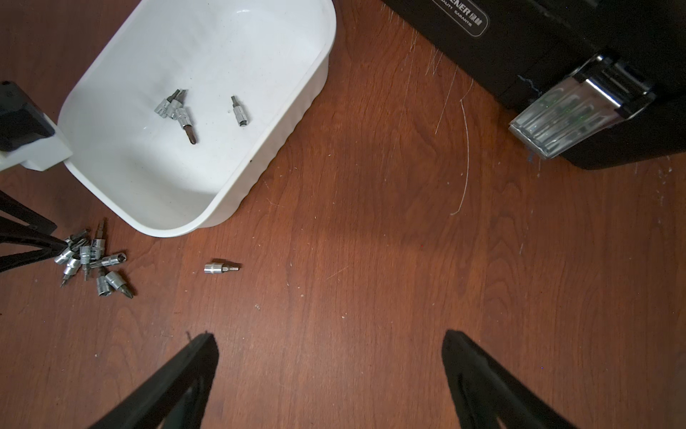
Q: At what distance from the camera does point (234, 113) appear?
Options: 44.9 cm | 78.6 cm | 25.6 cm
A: 25.6 cm
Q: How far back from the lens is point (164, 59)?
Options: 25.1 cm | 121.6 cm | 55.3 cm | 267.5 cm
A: 25.1 cm
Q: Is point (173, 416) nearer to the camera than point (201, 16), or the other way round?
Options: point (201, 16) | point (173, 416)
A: point (173, 416)
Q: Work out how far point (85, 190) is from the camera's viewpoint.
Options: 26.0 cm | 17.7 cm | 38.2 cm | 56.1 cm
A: 26.0 cm
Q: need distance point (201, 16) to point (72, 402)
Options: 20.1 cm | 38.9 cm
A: 38.9 cm
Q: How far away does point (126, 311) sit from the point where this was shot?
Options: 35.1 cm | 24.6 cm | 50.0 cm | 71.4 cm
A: 24.6 cm
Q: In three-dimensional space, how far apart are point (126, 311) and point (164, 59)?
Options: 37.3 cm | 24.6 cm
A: 24.6 cm
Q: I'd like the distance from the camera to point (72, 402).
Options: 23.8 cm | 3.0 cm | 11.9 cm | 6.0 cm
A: 23.8 cm
